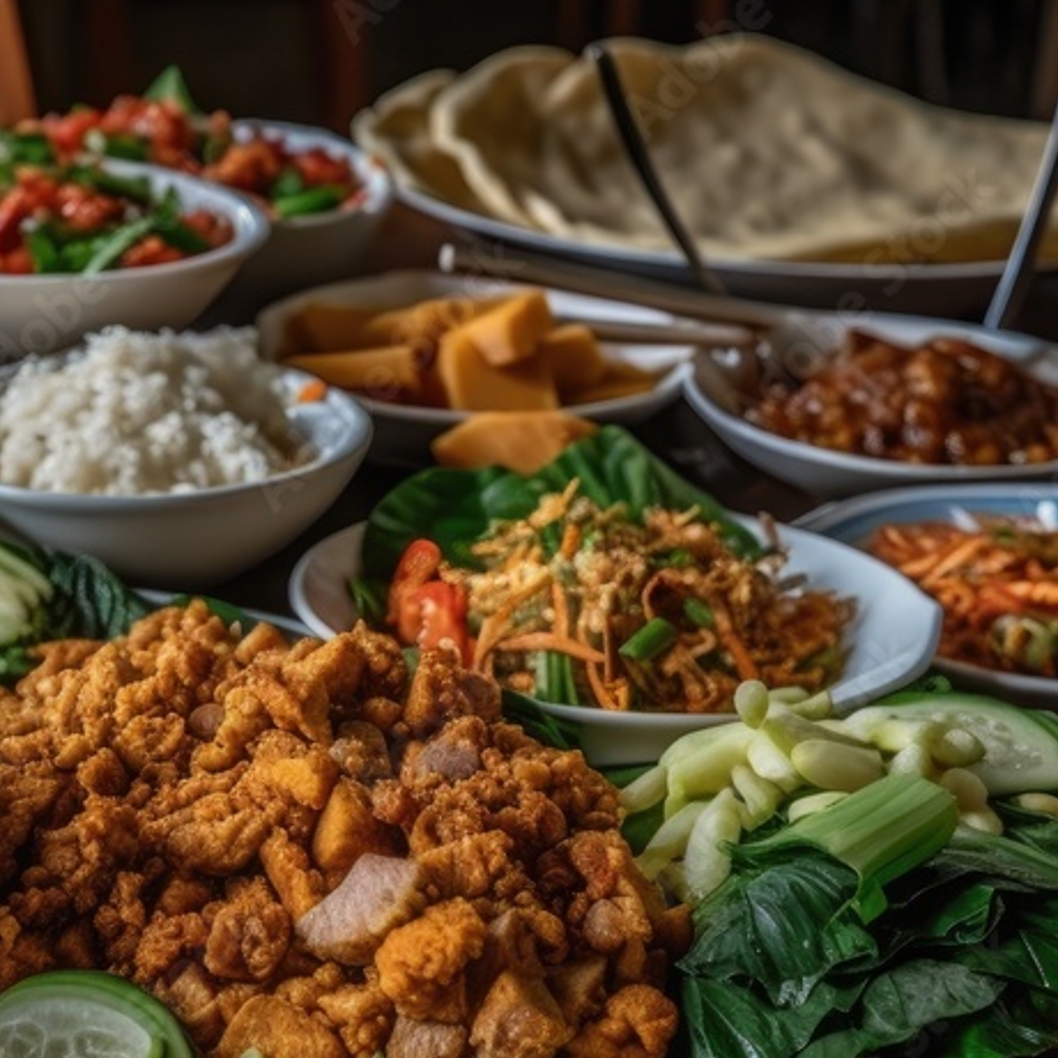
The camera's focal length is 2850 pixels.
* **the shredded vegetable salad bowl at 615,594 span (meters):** 0.19
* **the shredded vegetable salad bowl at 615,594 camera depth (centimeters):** 85
